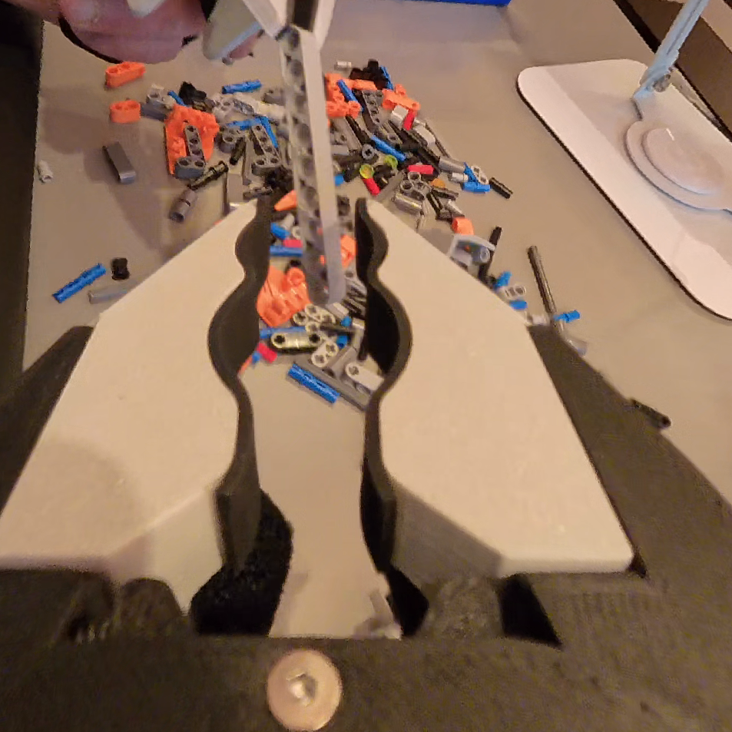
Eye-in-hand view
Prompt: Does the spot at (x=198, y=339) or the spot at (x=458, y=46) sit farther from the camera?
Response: the spot at (x=458, y=46)

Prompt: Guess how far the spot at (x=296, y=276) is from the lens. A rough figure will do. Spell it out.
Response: twenty-eight centimetres

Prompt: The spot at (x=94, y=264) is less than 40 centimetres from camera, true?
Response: yes

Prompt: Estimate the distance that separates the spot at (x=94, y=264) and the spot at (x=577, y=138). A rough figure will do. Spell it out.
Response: thirty-three centimetres

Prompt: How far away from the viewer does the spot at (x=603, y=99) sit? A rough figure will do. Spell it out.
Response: forty-six centimetres

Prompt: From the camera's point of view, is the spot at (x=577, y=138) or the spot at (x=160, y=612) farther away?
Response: the spot at (x=577, y=138)

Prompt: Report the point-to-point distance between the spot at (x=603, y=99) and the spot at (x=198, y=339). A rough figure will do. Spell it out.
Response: forty-seven centimetres

